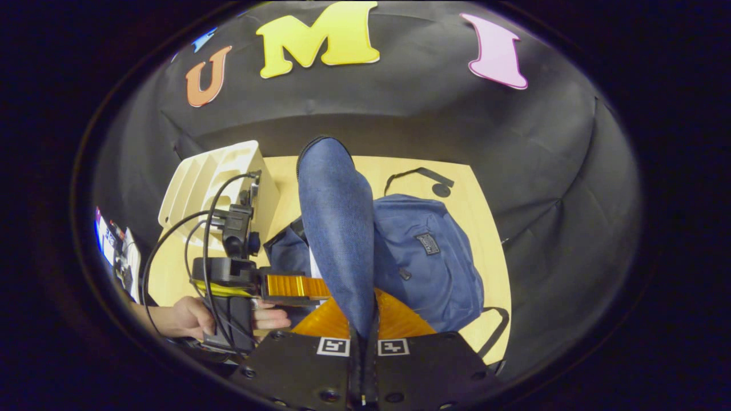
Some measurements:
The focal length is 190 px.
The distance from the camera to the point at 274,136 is five hundred seventeen millimetres.
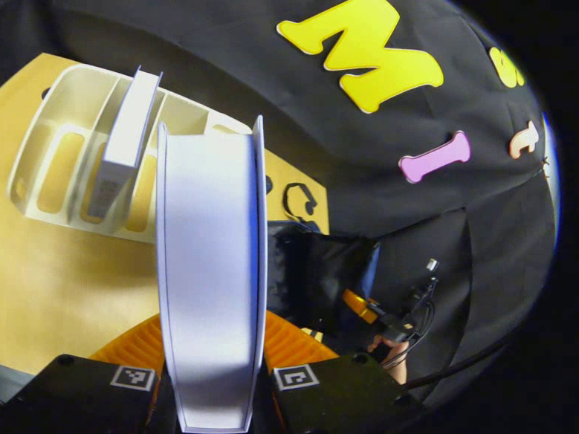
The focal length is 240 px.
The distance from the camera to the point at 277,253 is five hundred seventy-seven millimetres.
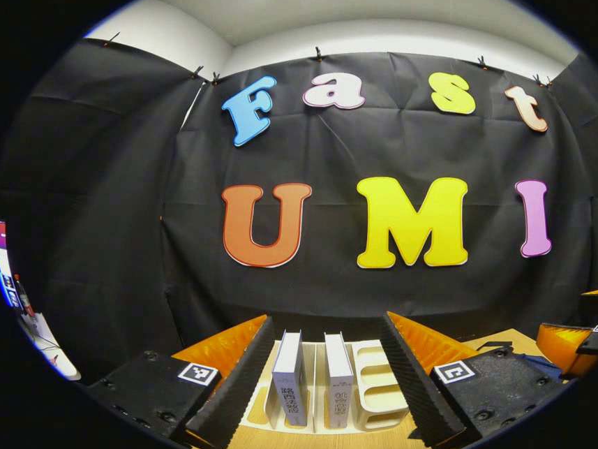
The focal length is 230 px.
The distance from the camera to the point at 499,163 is four hundred forty-six millimetres.
